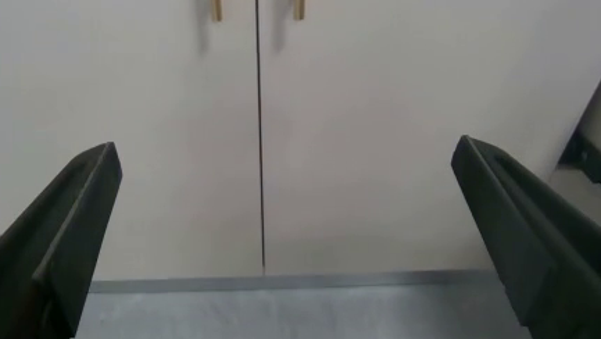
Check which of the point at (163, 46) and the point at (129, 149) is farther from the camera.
the point at (129, 149)
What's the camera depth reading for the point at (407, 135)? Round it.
23 inches
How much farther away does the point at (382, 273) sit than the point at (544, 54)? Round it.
13 inches
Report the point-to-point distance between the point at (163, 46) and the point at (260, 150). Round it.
7 inches
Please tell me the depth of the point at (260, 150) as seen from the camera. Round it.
23 inches
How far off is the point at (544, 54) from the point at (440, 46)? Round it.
5 inches
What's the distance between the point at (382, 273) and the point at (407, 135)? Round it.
15 inches
